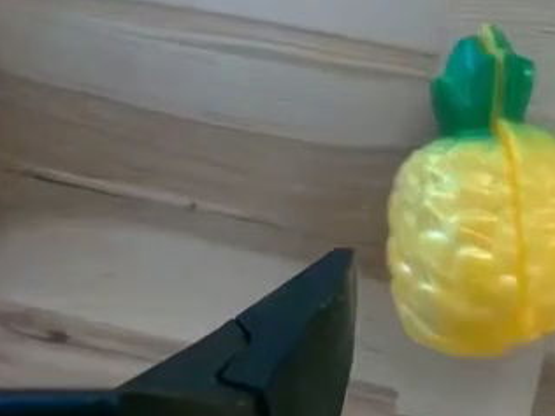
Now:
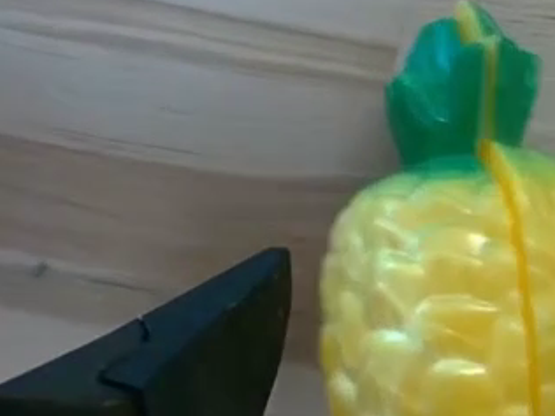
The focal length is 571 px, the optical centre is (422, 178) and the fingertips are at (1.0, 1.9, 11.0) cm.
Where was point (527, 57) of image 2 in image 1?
[526, 62]
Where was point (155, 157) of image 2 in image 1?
[271, 130]
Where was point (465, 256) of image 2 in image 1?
[480, 188]
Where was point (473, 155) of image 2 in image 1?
[487, 127]
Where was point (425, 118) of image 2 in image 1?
[457, 103]
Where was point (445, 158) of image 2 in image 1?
[469, 129]
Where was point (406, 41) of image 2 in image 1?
[445, 51]
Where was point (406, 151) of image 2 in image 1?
[443, 125]
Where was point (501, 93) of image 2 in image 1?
[507, 87]
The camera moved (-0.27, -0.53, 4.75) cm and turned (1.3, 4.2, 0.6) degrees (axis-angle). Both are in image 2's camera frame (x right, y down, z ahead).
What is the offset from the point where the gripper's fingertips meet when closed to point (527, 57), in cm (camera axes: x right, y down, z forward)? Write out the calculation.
Match in image 1: (526, 62)
Lens distortion: small
Corrected for the turn = (526, 62) rotated by (-1.3, -4.2, -0.6) degrees = (482, 76)
Shift in x = 482 - 527 = -45 px
Pixels from centre = 482 - 422 = 60 px
Depth = (focal length * move right - pixels from centre * move ahead) / shift = (571 * (-0.27) - 60 * 4.75) / (-45) = (-154.17 - 285) / (-45) = -439.17 / (-45) = 9.8 cm
Right of the camera = (x - centre x) * depth / focal length = (527 - 422) * 9.8 / 571 = 1.8 cm
Down from the camera = (y - centre y) * depth / focal length = (57 - 178) * 9.8 / 571 = -2.1 cm
Offset = (right, down, depth) - fingertips = (1.8, -2.1, 9.8) - (1.0, 1.9, 11.0) = (0.8, -4.0, -1.2) cm
If I closed now, would that point be between the fingertips? no
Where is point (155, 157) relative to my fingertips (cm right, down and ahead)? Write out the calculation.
Match in image 1: (271, 130)
Lens distortion: small
Corrected for the turn = (271, 130) rotated by (-1.3, -4.2, -0.6) degrees = (225, 144)
Shift in x = 225 - 155 = 70 px
Pixels from centre = 225 - 422 = -197 px
Depth = (focal length * move right - pixels from centre * move ahead) / shift = (571 * (-0.27) - (-197) * 4.75) / 70 = (-154.17 - (-935.75)) / 70 = 781.58 / 70 = 11.2 cm
Right of the camera = (x - centre x) * depth / focal length = (155 - 422) * 11.2 / 571 = -5.2 cm
Down from the camera = (y - centre y) * depth / focal length = (157 - 178) * 11.2 / 571 = -0.4 cm
Offset = (right, down, depth) - fingertips = (-5.2, -0.4, 11.2) - (1.0, 1.9, 11.0) = (-6.2, -2.3, 0.2) cm
If I closed now, would that point be between the fingertips? no
